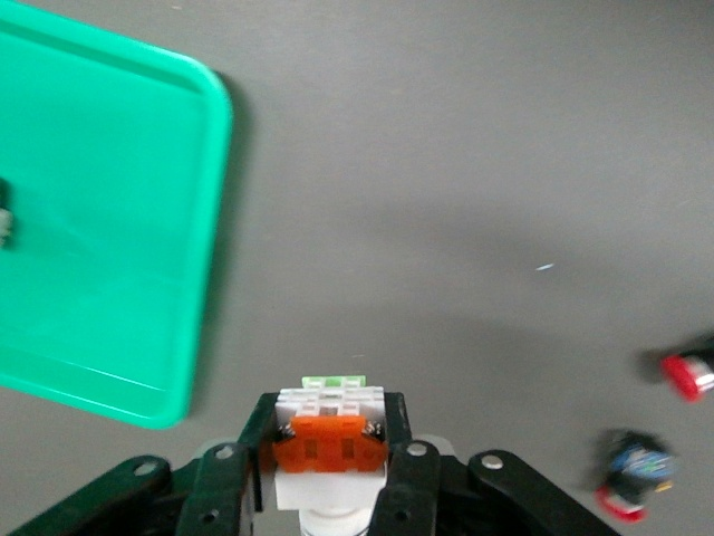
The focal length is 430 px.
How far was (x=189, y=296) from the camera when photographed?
35.3 centimetres

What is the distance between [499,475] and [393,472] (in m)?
0.03

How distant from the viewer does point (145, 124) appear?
1.095 feet

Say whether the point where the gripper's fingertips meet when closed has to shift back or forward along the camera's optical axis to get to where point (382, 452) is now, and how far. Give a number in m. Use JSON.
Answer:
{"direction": "back", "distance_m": 0.031}

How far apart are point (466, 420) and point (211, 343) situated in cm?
24.9

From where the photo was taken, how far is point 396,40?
0.979 ft

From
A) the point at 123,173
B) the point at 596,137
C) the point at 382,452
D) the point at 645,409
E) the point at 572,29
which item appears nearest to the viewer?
the point at 382,452

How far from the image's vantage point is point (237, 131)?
330mm

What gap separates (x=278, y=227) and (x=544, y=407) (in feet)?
0.94

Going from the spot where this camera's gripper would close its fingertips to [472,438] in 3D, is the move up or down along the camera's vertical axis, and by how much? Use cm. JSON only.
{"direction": "down", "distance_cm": 9.6}

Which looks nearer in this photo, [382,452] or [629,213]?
[382,452]

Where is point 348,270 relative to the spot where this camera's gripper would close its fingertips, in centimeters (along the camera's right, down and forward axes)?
(0.0, -6.4, 19.8)

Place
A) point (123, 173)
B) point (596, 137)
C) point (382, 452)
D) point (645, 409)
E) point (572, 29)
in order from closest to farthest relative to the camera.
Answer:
point (382, 452), point (572, 29), point (596, 137), point (123, 173), point (645, 409)

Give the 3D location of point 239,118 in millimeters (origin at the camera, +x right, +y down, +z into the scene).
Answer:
(-92, -117, 326)

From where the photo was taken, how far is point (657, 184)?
314 mm

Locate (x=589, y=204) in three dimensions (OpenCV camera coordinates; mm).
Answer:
(173, -51, 324)

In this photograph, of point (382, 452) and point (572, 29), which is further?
point (572, 29)

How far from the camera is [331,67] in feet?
1.01

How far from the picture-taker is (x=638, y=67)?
0.950 feet

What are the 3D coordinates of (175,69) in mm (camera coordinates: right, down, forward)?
(-127, -140, 295)

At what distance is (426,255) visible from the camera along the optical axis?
1.151 feet

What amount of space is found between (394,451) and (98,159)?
34.9cm

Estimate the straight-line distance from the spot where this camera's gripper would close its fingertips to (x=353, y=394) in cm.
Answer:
3.2

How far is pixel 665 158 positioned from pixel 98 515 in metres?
0.37

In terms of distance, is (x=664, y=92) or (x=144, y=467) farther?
(x=664, y=92)

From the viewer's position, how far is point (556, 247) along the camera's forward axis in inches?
13.28

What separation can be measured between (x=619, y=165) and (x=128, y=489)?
1.138 ft
